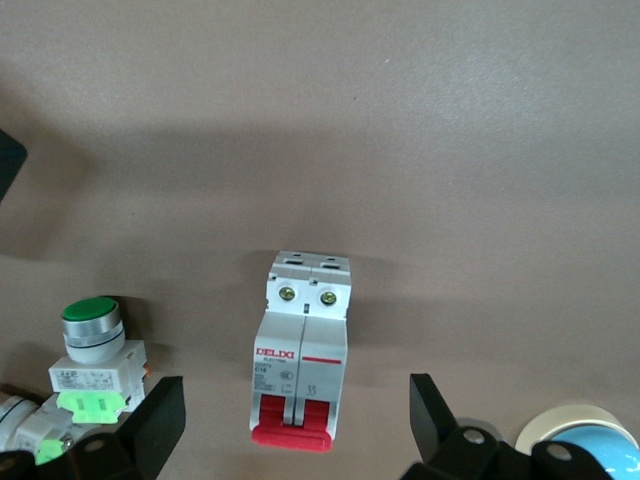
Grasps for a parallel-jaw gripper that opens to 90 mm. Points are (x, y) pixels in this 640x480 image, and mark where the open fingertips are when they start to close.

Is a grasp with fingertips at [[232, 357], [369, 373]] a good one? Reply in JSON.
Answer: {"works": true}

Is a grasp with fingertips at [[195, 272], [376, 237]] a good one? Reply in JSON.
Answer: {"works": false, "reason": "slips"}

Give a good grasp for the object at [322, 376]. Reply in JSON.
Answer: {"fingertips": [[239, 333], [368, 349]]}

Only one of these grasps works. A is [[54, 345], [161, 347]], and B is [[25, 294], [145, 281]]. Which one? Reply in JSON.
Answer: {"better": "A", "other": "slips"}

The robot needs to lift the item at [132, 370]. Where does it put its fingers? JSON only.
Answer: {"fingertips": [[58, 348], [158, 350]]}

